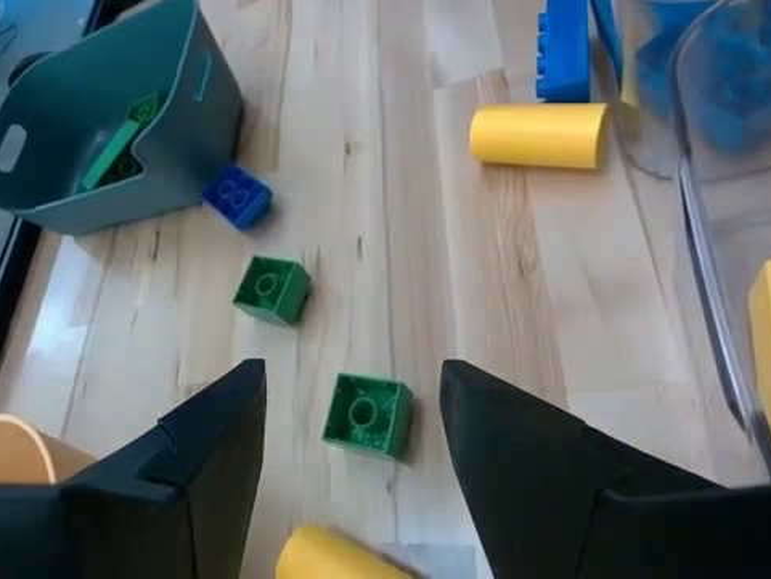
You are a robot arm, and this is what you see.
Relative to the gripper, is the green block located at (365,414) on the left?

No.

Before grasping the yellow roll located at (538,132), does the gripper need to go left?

No.

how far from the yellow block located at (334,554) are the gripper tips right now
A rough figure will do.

~13 cm.

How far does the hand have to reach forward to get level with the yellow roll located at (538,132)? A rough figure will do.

~17 cm.

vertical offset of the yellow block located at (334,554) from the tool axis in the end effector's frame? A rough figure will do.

Down 11 cm.

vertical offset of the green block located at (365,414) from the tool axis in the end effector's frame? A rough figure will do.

Down 8 cm.

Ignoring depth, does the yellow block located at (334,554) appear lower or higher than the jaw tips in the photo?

Lower.

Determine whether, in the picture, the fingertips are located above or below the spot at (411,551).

Above.

